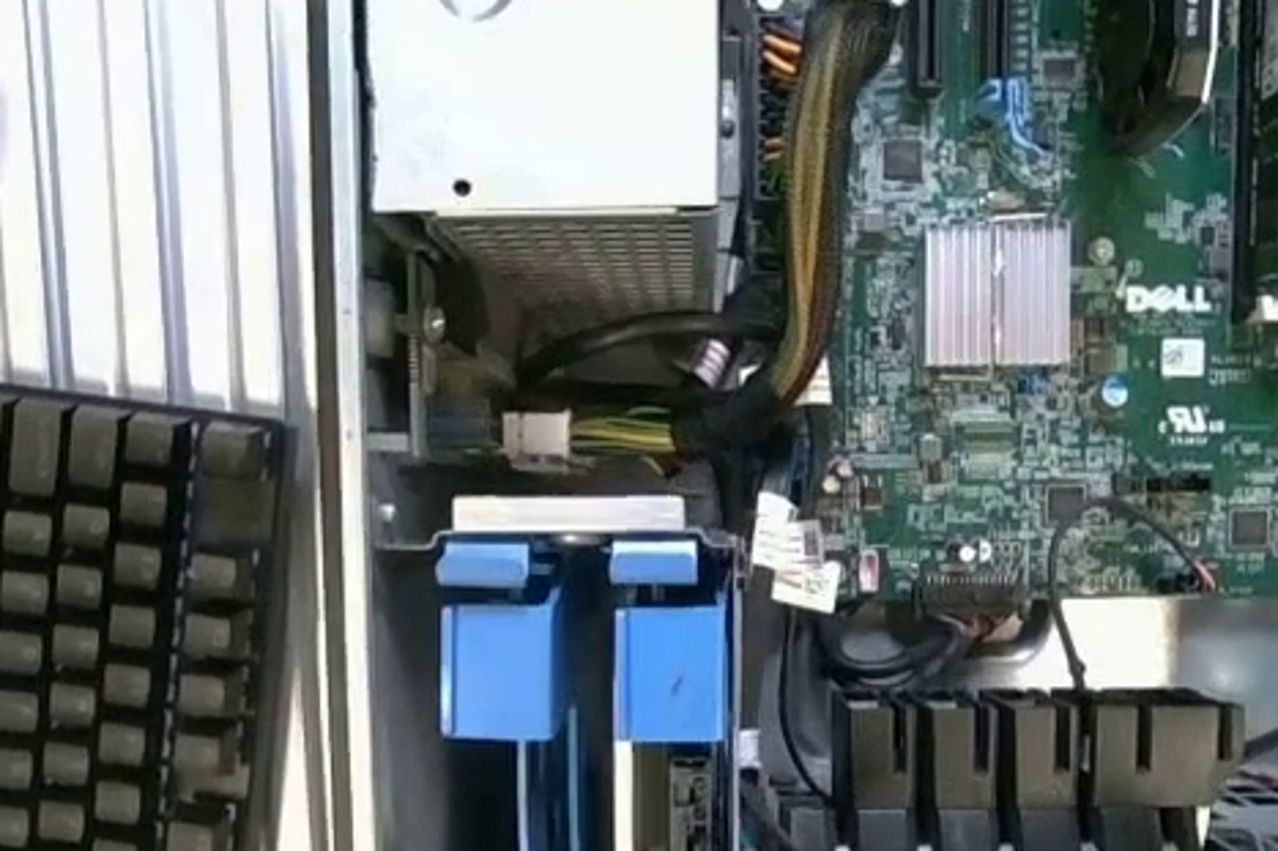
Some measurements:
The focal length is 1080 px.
The finned silver heatsink @ 994,275 won't move. To reach it, does the blue drive cage @ 521,603 go up or down in the image?
A) down
B) up
Answer: B) up
When the blue drive cage @ 521,603 is the comparison point, does the keyboard @ 77,685 sit farther from the camera or closer to it?
A) farther
B) closer
Answer: A) farther
The blue drive cage @ 521,603 doesn't move. Which way, right or left, does the keyboard @ 77,685 need to travel in the image to reach it?
A) left
B) right
Answer: B) right
Based on the image, is the finned silver heatsink @ 994,275 less than 9 cm across?
A) Yes
B) No
Answer: A) Yes
Given the finned silver heatsink @ 994,275, is the blue drive cage @ 521,603 left or right of it in the image?
A) left
B) right
Answer: A) left
